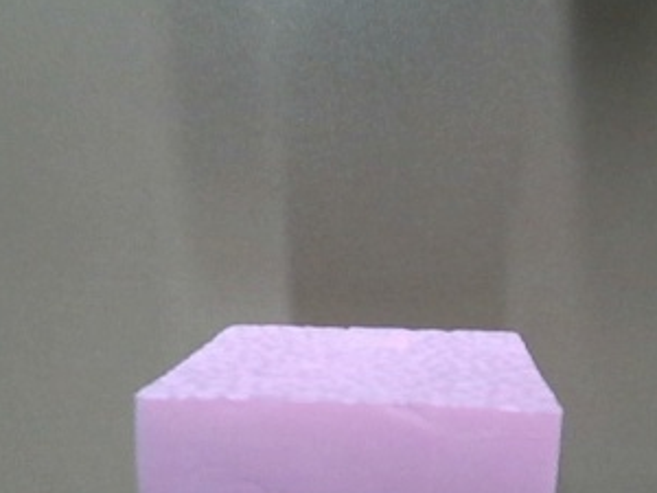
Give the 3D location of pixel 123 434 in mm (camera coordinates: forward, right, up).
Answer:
(254, -60, -56)

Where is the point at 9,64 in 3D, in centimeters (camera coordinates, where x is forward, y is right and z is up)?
(24.8, -8.9, 5.1)

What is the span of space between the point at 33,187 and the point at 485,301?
132 mm

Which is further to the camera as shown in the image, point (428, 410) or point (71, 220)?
point (71, 220)

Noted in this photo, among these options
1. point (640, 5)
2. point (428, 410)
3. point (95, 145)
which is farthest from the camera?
point (95, 145)

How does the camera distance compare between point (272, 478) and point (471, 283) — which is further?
point (471, 283)

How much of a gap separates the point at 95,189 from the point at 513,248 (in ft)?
0.392

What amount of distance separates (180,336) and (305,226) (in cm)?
4.8

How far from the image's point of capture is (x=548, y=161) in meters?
0.232

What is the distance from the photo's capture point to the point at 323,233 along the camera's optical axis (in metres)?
0.242

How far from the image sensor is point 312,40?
0.780 feet

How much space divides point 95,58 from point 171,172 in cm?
3.8

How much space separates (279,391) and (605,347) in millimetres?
142

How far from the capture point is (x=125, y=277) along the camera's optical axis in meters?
0.250

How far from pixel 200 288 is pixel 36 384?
2.26 inches

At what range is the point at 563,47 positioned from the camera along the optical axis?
23.0cm

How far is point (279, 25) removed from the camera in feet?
0.782

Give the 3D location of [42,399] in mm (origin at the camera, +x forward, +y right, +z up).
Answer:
(256, -84, -45)

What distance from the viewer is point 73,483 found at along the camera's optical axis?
0.257 m

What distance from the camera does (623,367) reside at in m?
0.235

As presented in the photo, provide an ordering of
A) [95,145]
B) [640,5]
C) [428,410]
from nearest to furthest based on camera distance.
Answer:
1. [428,410]
2. [640,5]
3. [95,145]

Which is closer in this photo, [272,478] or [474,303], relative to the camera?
[272,478]

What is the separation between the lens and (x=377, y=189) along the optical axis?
0.784 ft
